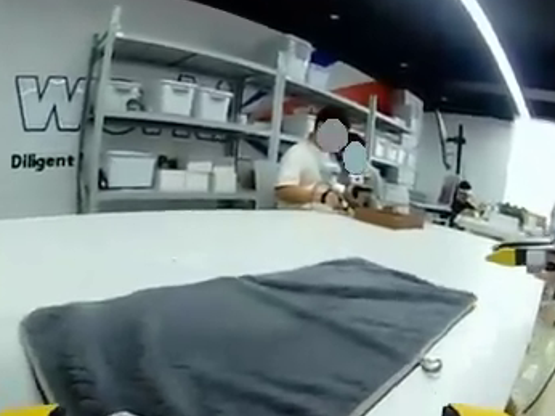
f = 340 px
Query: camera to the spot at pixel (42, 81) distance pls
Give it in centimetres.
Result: 207.2cm
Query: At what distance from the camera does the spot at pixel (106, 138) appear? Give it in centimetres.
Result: 253.9cm
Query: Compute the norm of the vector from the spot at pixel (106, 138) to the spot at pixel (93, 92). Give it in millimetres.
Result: 419mm
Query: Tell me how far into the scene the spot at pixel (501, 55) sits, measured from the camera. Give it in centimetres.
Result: 299.0cm
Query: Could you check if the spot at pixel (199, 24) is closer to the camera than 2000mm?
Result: no
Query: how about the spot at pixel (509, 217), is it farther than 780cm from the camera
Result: no
